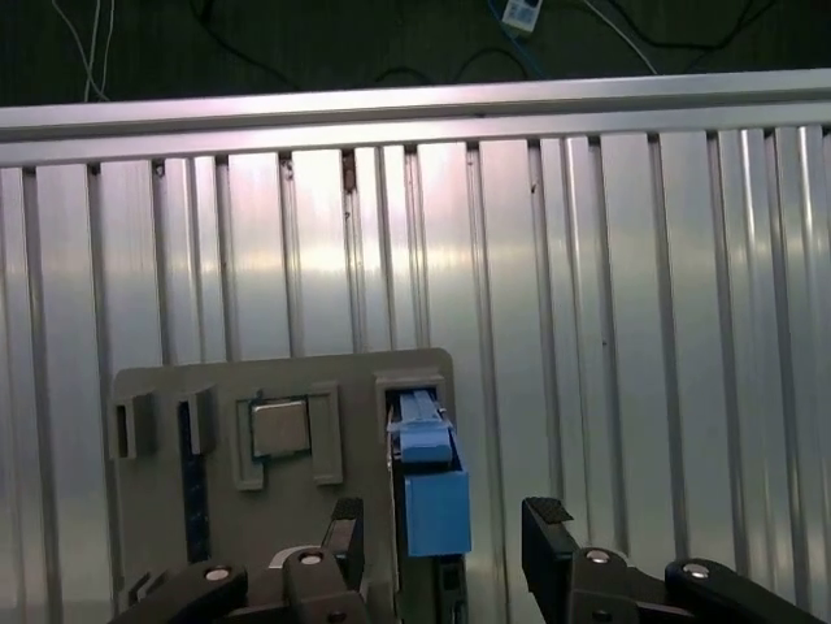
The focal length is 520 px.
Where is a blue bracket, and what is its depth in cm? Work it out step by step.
Pixel: (436, 484)
Edges: (404, 477), (465, 468)
Size in pixels = sqrt((465 - 404)^2 + (477 - 468)^2) = 62 px
Actual size ≈ 2.1 cm
Depth = focal length * actual size / size in pixels = 520 * 2.1 / 62 = 17.6 cm
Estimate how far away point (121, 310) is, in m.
0.322
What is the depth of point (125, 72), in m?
1.153
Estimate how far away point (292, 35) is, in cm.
116.3
